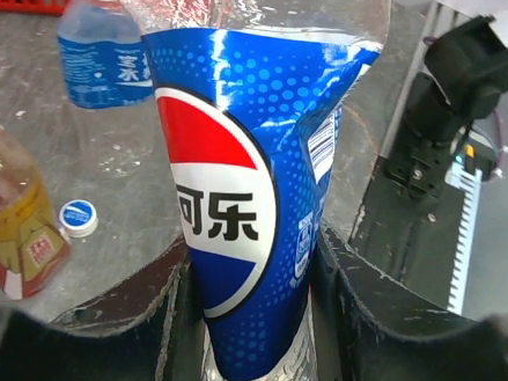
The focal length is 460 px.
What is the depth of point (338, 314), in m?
0.096
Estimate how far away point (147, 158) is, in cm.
45.6
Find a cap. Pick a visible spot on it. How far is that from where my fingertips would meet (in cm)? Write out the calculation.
Where the fingertips would meet: pixel (261, 231), depth ≈ 14.9 cm
Cap: pixel (79, 217), depth ≈ 39.1 cm
Forward = object depth - fingertip depth = 39.1 - 14.9 = 24.2 cm
Right of the fingertips ≈ -16.1 cm
Down from the fingertips ≈ 2.0 cm
Total distance = √(forward² + right² + down²) = √(24.2² + (-16.1)² + 2.0²) = 29.1 cm
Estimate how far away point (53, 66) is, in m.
0.491
